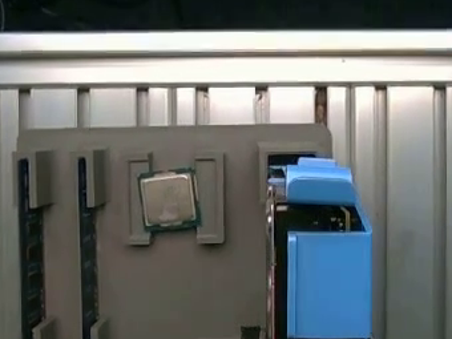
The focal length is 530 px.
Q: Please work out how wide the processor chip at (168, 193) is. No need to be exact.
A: approx. 3 cm
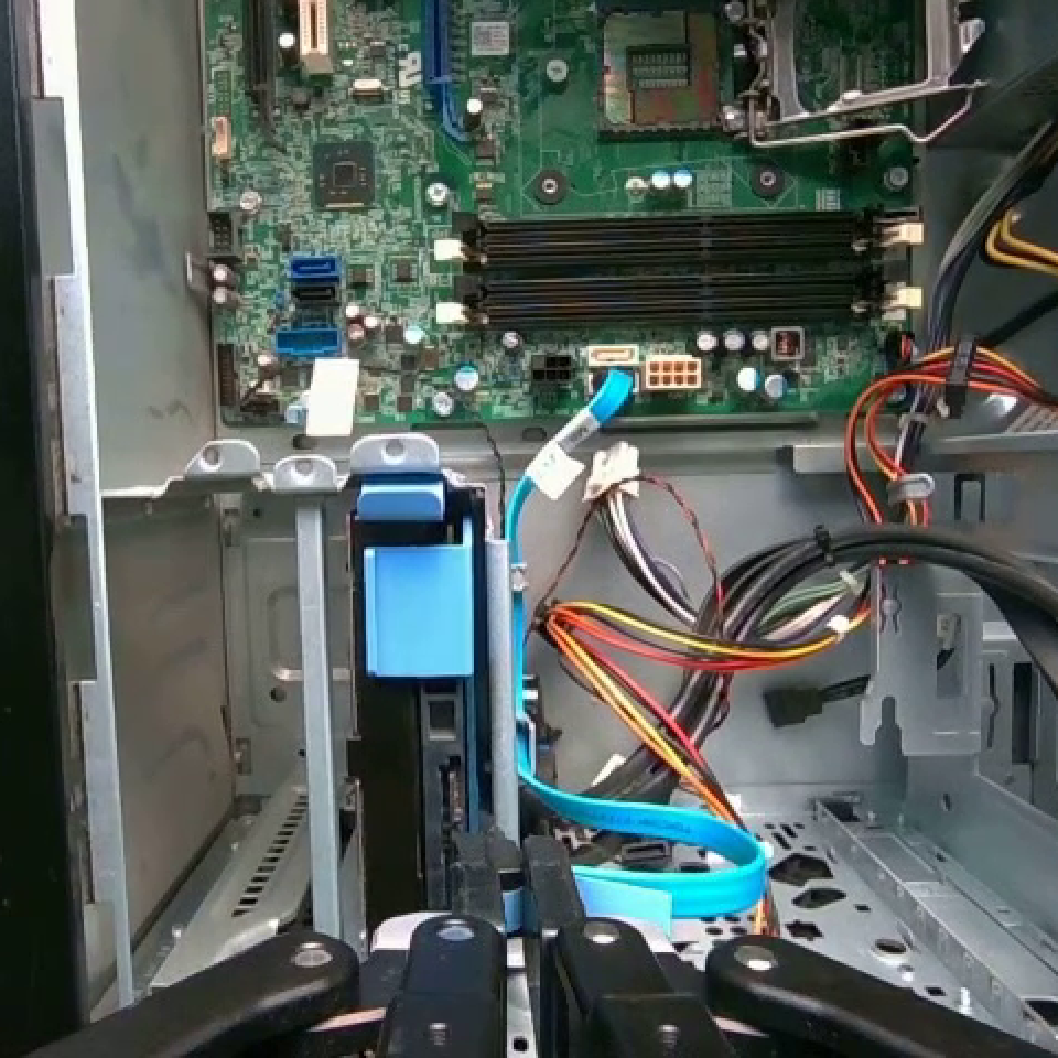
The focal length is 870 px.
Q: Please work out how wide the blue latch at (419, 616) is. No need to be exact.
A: approx. 2 cm
